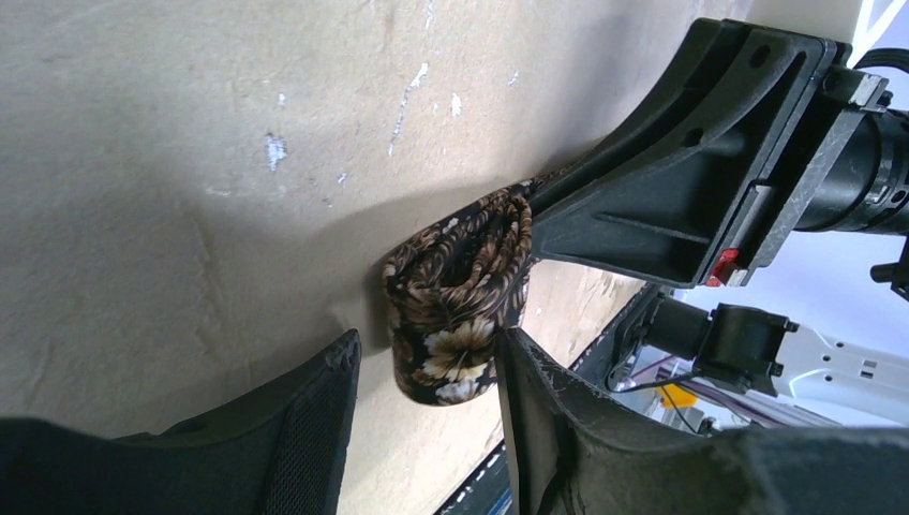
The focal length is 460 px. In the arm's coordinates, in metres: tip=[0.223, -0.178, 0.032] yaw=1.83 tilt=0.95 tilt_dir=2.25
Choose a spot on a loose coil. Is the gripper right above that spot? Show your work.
Loose coil: at (462, 278)
Where the gripper would land: (437, 339)
Offset right in the image ≈ 0.015 m
Offset up in the image ≈ 0.015 m
Image right, in the arm's axes = (cos(yaw), sin(yaw)) = (cos(1.83), sin(1.83)) = (-0.256, 0.967)
Image up, in the arm's axes = (-sin(yaw), cos(yaw)) = (-0.967, -0.256)
Move = offset right * image right + offset up * image up = 0.015 * (-0.256, 0.967) + 0.015 * (-0.967, -0.256) = (-0.018, 0.011) m
Target = tip + move = (0.223, -0.178) + (-0.018, 0.011) = (0.205, -0.167) m
Length of the move = sqrt((-0.018)^2 + 0.011^2) = 0.021 m
Lined up (within 0.02 m)? 0.021 >= 0.02, so no
